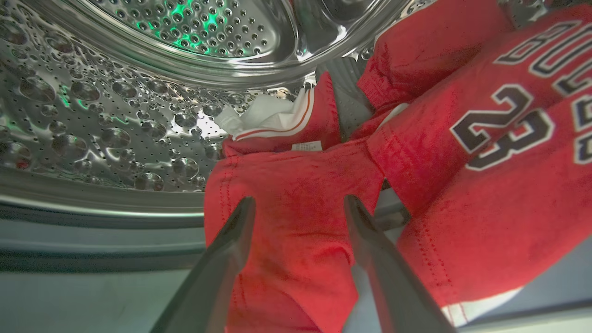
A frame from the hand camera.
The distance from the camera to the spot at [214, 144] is 11 inches.
